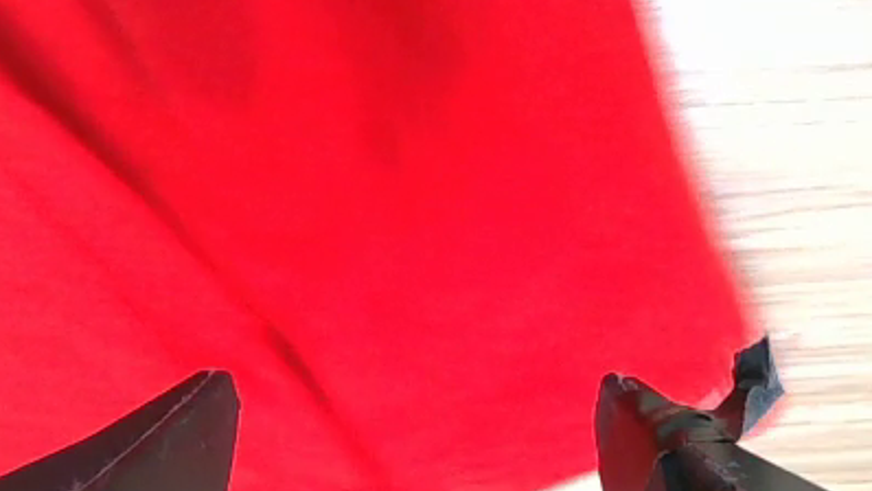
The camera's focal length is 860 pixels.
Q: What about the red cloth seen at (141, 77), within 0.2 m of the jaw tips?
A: Yes
